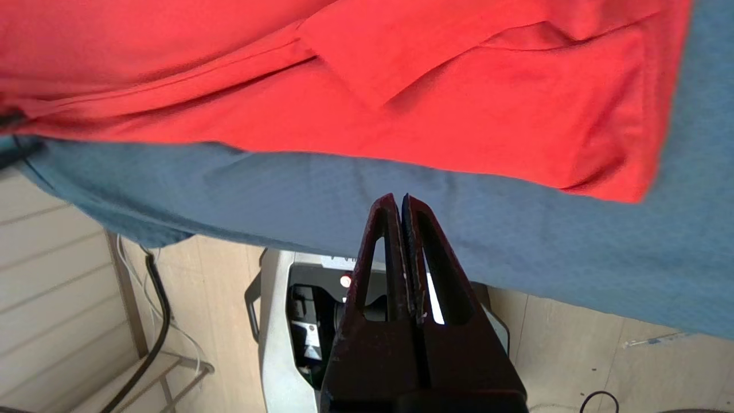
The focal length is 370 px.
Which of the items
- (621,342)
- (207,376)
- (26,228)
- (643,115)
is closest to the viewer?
(643,115)

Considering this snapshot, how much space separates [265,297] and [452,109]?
72.1 cm

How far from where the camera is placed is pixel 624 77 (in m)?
0.187

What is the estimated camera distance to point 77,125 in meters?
0.336

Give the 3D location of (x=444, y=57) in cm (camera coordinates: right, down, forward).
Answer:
(4.5, -8.8, 21.3)

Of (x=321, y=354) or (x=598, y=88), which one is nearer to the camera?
(x=598, y=88)

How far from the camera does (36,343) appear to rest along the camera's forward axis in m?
1.160

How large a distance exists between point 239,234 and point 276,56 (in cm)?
20.6

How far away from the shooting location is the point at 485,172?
0.229 metres

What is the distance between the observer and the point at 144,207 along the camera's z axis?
0.395 meters

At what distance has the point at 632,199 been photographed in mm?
205

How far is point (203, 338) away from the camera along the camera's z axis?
4.434 feet

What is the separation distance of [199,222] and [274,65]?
0.705ft

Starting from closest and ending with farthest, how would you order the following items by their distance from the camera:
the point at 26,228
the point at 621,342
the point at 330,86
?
the point at 330,86
the point at 621,342
the point at 26,228

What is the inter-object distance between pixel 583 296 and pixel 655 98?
0.146 metres

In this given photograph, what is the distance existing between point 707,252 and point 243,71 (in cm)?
32.1

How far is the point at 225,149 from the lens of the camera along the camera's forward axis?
309 millimetres

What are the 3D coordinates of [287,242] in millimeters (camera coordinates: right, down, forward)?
(-80, 34, 373)

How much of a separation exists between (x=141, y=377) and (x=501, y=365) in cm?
165.7

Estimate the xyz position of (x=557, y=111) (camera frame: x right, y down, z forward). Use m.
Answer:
(0.105, -0.054, 0.202)

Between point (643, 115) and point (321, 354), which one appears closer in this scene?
point (643, 115)

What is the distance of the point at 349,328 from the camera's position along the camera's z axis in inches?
3.28

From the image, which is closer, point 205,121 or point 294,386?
point 205,121
